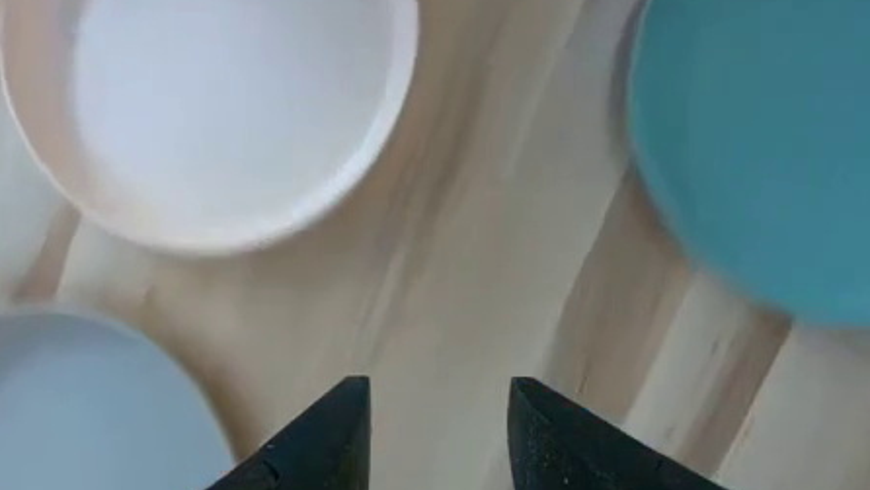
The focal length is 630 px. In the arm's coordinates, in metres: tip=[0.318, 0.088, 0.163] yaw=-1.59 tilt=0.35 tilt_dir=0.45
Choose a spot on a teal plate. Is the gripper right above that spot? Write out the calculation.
Teal plate: at (822, 69)
Spot straight below the gripper: (480, 325)
Gap right in the picture ≈ 0.134 m
Gap up in the picture ≈ 0.103 m
Picture right, in the arm's axes = (cos(yaw), sin(yaw)) = (cos(-1.59), sin(-1.59)) = (-0.019, -1.000)
Picture up, in the arm's axes = (-sin(yaw), cos(yaw)) = (1.000, -0.019)
Move = gap right × picture right + gap up × picture up = 0.134 × (-0.019, -1.000) + 0.103 × (1.000, -0.019) = (0.100, -0.136) m
Goal = tip + move = (0.318, 0.088) + (0.100, -0.136) = (0.418, -0.048) m
Distance to move = √(0.100² + (-0.136)²) = 0.169 m
Lined up (within 0.02 m)? 0.169 ≥ 0.02, so no
